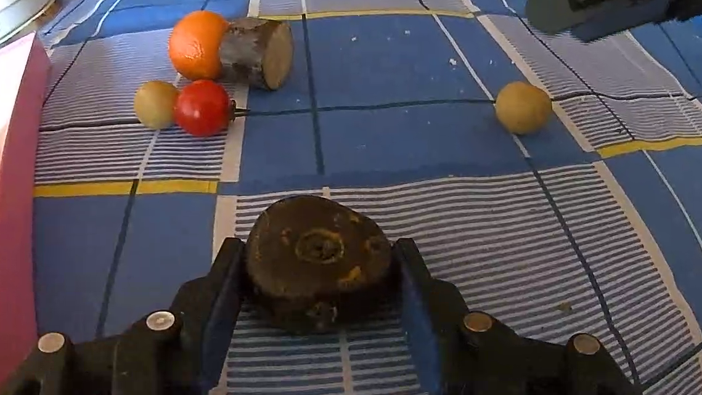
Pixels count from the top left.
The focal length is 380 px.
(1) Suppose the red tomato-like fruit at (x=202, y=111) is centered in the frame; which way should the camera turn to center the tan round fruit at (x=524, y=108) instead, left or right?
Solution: right
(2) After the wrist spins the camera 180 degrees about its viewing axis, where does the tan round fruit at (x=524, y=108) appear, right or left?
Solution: left
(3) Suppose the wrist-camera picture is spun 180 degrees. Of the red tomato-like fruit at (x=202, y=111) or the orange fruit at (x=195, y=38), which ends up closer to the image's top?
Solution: the red tomato-like fruit
